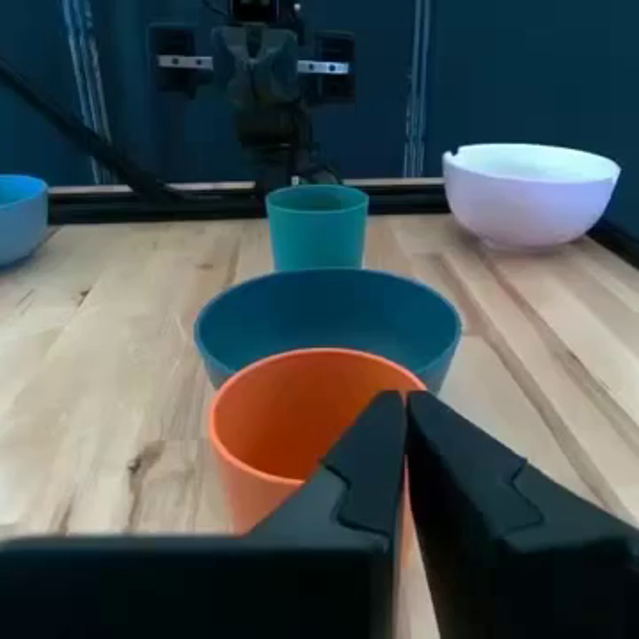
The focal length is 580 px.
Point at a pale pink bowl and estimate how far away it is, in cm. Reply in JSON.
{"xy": [526, 189], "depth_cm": 55.4}
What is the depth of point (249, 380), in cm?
21.0
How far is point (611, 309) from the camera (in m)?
0.493
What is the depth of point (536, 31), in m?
1.318
